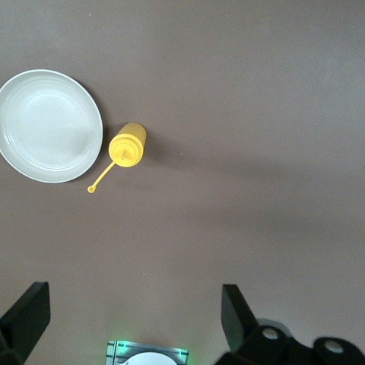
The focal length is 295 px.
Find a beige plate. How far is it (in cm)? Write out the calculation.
Pixel: (46, 125)
Edges: (5, 83), (89, 168)
Apparent span = √((89 - 5)² + (168 - 83)²) = 120 px
Real span ≈ 19.9 cm
Depth = focal length × real span / apparent span = 295 × 19.9 / 120 = 48.9 cm
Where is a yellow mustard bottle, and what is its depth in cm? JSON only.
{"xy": [127, 144], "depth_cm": 39.5}
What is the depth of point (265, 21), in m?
0.479
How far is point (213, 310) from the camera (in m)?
0.664
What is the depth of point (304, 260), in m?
0.619
